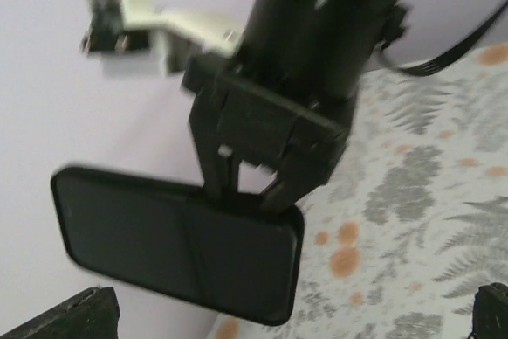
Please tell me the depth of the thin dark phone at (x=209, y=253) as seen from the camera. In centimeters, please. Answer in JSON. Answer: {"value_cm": 20.4}
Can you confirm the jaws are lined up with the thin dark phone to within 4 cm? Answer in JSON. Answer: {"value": false}
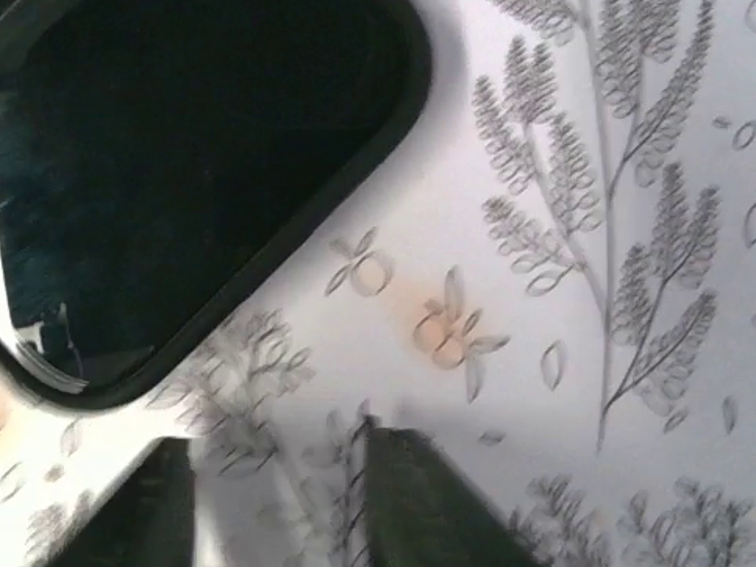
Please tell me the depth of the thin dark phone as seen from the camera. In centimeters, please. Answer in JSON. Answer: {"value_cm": 10.1}
